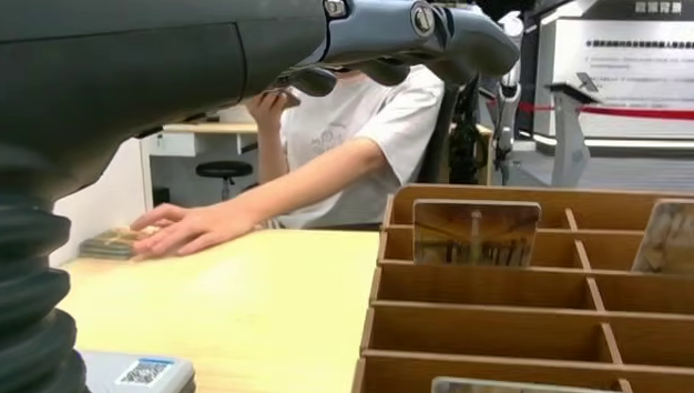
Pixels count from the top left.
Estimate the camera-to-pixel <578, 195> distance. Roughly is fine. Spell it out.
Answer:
Twenty-two centimetres.
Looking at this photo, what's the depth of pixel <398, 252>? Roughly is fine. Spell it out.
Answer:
Twenty-two centimetres.
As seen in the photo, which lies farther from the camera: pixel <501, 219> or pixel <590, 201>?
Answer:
Pixel <590, 201>.
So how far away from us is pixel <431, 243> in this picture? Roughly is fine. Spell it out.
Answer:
Nineteen centimetres.
